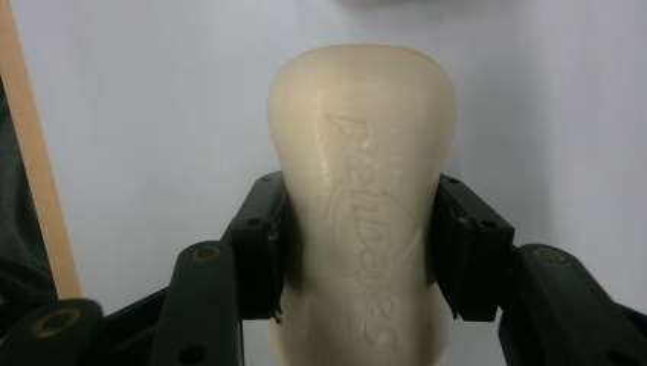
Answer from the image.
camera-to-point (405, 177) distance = 6.8 centimeters
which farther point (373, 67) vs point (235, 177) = point (235, 177)
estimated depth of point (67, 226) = 18.5 centimeters
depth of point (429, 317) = 7.8 centimeters
